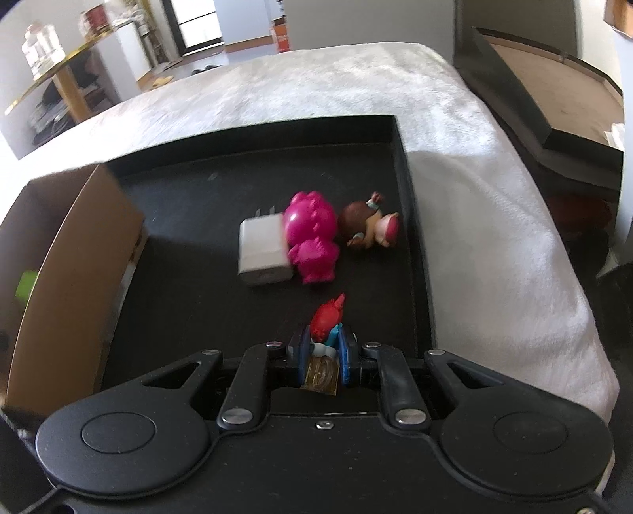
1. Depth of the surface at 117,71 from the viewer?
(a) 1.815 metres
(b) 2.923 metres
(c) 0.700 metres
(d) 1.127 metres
d
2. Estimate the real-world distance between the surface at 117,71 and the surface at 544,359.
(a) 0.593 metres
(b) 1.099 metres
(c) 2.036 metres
c
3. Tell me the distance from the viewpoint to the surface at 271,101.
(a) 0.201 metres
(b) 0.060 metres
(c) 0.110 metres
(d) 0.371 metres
d
